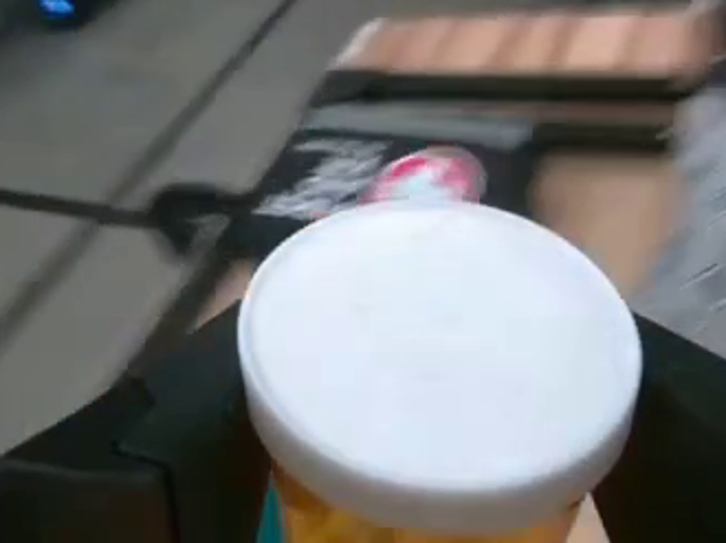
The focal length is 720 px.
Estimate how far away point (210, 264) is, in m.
0.523
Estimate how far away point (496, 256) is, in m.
0.087
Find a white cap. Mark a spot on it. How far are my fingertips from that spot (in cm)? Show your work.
Where the fingertips would meet: at (427, 317), depth ≈ 11.0 cm
White cap: at (438, 348), depth ≈ 7.7 cm
Forward = object depth − fingertip depth = 7.7 − 11.0 = -3.3 cm
Right of the fingertips ≈ -0.2 cm
Down from the fingertips ≈ -0.2 cm
Straight-line distance = √(forward² + right² + down²) = √((-3.3)² + (-0.2)² + (-0.2)²) = 3.3 cm
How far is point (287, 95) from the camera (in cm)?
223.2
